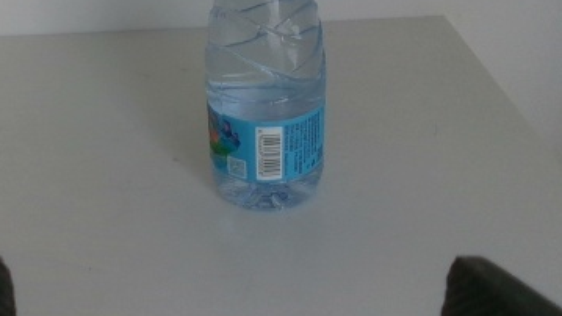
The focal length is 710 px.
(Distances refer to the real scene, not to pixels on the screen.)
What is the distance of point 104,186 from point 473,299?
34.5 cm

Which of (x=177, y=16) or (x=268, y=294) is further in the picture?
(x=177, y=16)

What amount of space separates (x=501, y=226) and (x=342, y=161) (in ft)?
0.327

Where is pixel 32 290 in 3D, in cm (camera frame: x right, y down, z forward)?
(-12.6, 6.7, 35.2)

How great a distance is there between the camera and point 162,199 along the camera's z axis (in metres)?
0.417

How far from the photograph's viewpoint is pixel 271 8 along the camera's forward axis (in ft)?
1.125

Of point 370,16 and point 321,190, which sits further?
point 370,16

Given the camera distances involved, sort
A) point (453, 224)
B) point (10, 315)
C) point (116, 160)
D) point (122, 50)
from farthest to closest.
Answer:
point (122, 50) > point (116, 160) > point (453, 224) > point (10, 315)

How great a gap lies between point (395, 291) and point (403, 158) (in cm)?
12.0

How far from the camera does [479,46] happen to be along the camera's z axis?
668mm

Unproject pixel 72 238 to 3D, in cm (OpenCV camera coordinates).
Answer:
(-11.5, 4.5, 38.5)

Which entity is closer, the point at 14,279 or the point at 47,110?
the point at 14,279

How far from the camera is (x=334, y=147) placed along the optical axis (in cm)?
46.4

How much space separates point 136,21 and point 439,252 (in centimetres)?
37.0

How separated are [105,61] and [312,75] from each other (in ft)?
0.884

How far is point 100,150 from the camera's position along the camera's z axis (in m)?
0.461

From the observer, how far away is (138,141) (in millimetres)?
473

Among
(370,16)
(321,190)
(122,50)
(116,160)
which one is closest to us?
(321,190)

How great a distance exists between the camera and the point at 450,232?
1.287 ft

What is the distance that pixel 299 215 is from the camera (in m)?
0.404

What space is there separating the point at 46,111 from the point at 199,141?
12.4 centimetres

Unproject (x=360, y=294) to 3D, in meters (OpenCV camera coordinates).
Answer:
(0.037, 0.065, 0.351)

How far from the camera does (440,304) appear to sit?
34.7cm
